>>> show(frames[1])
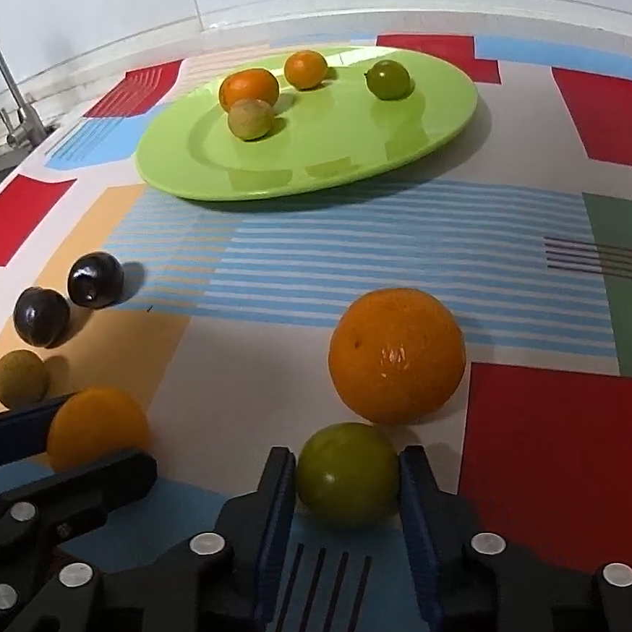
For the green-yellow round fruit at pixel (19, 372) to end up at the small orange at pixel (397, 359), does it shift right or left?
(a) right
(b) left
a
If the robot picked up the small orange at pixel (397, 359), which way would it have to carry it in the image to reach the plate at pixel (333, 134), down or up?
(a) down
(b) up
b
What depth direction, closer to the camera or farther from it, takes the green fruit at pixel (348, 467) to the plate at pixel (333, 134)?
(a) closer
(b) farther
b
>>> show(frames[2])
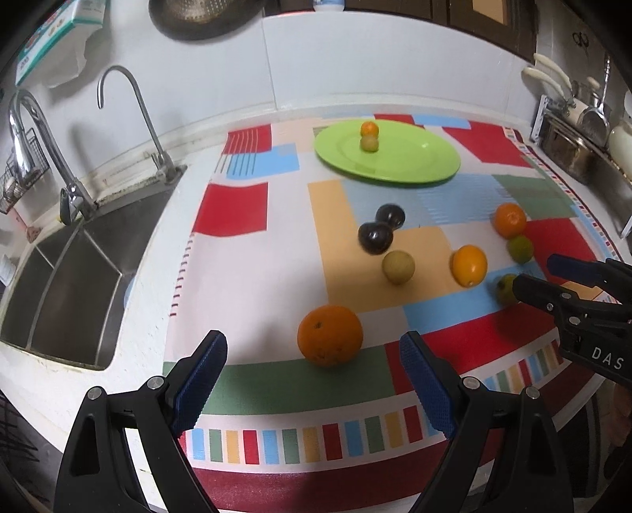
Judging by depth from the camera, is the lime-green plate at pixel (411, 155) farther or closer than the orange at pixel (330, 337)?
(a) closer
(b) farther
b
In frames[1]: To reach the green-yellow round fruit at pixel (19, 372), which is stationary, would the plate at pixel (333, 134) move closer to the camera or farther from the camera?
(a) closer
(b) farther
a
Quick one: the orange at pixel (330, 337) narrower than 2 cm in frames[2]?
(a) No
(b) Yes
a
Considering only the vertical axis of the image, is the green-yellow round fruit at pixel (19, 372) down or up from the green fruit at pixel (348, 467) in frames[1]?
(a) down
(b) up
b
